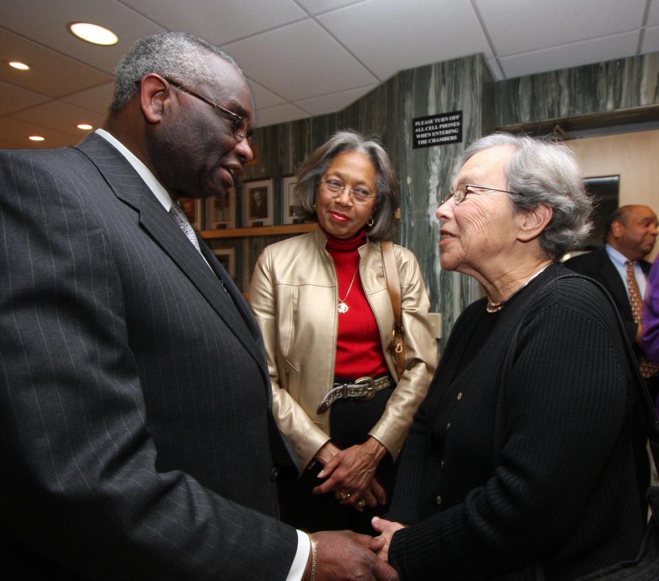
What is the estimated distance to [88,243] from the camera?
666mm

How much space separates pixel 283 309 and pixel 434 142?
73.2 inches

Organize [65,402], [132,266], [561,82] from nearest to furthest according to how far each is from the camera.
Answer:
[65,402], [132,266], [561,82]

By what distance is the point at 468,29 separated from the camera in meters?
2.58

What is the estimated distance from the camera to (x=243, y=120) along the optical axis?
106cm

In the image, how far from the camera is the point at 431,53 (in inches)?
112

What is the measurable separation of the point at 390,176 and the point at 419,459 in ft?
3.77

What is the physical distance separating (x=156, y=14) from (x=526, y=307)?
2538 mm

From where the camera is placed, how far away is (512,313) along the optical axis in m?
1.07

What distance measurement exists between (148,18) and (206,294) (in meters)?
2.37

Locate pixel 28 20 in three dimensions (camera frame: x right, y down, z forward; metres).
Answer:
(-1.70, -1.52, 2.56)

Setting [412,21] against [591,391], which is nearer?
[591,391]

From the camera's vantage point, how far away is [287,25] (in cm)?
257

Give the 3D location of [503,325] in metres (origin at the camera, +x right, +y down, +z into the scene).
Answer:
(0.41, 0.08, 1.08)

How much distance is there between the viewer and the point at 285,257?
183 centimetres

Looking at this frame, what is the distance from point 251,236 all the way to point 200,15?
2115mm

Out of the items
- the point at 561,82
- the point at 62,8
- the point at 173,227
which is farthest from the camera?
the point at 561,82

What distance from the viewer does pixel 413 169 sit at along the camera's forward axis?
10.2 ft

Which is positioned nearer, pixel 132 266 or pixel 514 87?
pixel 132 266

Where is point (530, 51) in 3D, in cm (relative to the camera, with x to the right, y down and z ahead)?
(127, -151, 288)

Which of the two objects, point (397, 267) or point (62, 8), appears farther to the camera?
point (62, 8)

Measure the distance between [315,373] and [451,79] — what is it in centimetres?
226

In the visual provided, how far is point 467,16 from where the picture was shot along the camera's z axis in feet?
8.07
